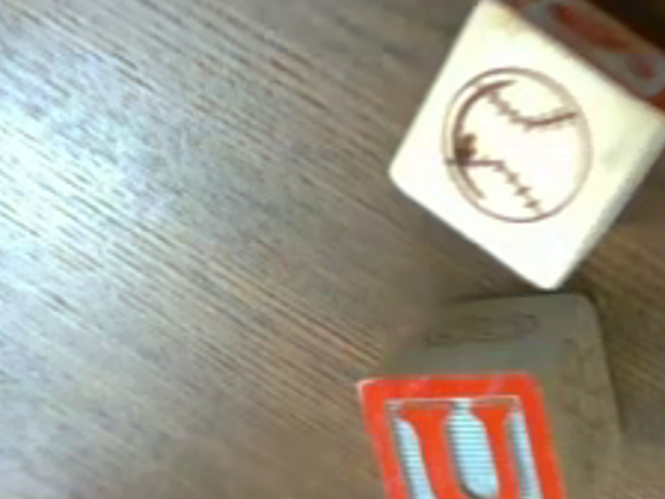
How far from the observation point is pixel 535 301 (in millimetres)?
164

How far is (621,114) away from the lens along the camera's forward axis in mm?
118

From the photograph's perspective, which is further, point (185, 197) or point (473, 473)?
point (185, 197)

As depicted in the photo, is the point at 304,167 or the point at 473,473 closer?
the point at 473,473

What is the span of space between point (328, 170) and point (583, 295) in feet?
0.17

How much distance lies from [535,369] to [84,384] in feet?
0.40

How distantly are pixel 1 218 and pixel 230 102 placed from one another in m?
0.07

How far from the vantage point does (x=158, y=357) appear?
0.21m

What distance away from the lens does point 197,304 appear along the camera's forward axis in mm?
205

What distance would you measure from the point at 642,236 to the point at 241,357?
0.289ft

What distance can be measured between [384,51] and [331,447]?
81 mm

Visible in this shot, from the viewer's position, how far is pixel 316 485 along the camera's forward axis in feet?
0.68

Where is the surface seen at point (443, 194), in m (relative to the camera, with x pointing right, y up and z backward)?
(0.016, 0.008, -0.134)

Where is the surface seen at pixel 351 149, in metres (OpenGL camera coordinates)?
(0.004, 0.018, -0.175)

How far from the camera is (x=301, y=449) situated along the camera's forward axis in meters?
0.20

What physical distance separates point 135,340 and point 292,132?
0.208 ft

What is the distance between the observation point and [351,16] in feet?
0.55

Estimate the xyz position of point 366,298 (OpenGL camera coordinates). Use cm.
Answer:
(0.7, -0.9, -18.4)

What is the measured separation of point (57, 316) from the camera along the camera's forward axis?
225 mm

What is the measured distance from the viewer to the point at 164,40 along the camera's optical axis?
18.7cm
